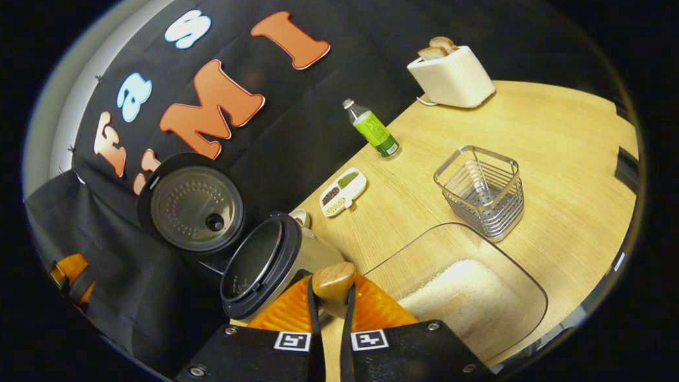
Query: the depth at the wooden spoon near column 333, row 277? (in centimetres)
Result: 12 centimeters.
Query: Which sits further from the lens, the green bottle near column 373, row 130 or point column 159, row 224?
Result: The green bottle near column 373, row 130.
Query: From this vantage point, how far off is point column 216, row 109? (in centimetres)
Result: 62 centimeters.
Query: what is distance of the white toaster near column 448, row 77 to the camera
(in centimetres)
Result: 39 centimeters.
